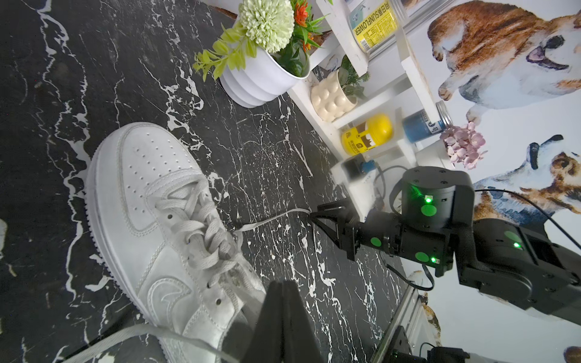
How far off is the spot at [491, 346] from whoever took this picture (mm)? The camera is 575 mm from the spot at [491, 346].
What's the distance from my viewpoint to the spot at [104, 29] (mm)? It's 245 mm away.
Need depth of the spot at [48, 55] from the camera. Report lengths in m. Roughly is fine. Somewhere near 0.20 m.
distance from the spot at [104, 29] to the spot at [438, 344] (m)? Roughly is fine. 1.05 m
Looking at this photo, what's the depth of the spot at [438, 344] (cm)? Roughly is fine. 64 cm from the camera.
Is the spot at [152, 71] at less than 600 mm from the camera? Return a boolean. True
